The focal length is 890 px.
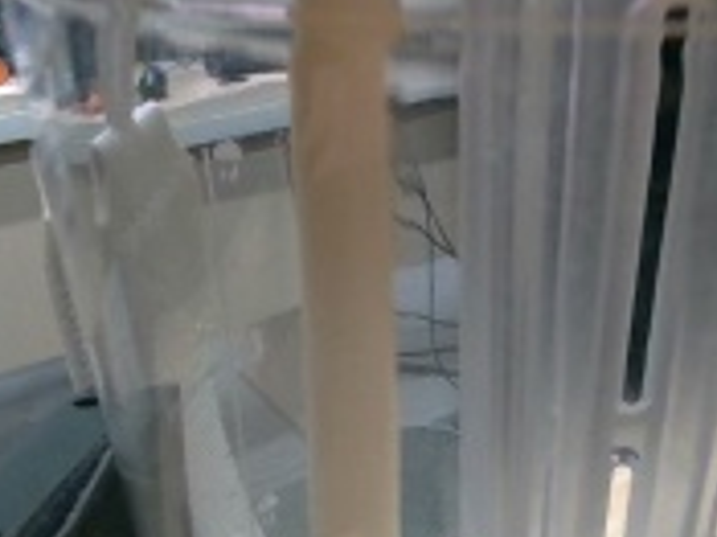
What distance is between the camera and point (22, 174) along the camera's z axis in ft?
4.743

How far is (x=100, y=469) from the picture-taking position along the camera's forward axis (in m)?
0.081

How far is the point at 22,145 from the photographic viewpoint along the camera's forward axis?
1438mm

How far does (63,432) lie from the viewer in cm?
8.6
